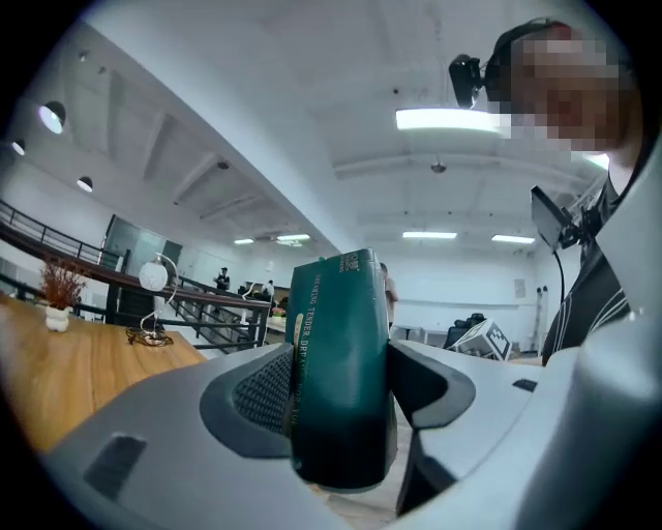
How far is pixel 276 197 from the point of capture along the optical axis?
172.3 cm

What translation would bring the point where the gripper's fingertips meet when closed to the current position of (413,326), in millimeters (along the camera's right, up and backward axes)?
(2202, -1729, -4008)

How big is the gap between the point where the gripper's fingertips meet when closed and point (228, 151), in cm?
173.8

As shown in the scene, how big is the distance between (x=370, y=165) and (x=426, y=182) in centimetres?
120.5

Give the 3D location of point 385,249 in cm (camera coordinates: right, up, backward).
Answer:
(159.3, 50.7, -502.2)

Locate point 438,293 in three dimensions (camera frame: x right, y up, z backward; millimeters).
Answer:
(2977, -831, -4118)

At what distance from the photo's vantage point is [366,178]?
9.612 feet

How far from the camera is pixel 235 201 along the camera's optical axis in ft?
13.46

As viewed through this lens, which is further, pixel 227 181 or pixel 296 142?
pixel 227 181

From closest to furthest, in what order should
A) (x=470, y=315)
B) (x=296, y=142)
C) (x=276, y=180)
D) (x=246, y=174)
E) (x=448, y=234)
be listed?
1. (x=246, y=174)
2. (x=276, y=180)
3. (x=296, y=142)
4. (x=448, y=234)
5. (x=470, y=315)

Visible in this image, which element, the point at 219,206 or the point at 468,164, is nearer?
the point at 468,164

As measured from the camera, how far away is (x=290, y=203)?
1.83m

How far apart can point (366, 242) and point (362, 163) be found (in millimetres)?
2989

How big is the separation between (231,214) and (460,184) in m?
6.67

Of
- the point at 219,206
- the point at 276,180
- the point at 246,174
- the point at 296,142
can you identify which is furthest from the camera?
the point at 219,206

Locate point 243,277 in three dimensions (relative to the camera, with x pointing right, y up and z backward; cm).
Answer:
(-454.8, -61.5, -694.6)

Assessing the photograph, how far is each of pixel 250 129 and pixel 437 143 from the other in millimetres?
2691

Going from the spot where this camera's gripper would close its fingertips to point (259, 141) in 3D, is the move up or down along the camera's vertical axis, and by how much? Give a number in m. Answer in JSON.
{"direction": "up", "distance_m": 1.338}

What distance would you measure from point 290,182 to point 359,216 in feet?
8.99

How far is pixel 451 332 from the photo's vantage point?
2.22 meters

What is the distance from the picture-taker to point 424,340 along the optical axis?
3525 mm

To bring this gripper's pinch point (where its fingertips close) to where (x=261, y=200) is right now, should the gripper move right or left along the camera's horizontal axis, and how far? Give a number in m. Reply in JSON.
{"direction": "left", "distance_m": 2.149}

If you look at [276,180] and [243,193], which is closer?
[276,180]

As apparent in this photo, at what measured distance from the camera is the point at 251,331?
1536 mm

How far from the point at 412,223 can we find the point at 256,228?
5.47 m

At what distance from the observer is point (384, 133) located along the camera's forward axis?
2011 millimetres

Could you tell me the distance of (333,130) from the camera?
83.19 inches
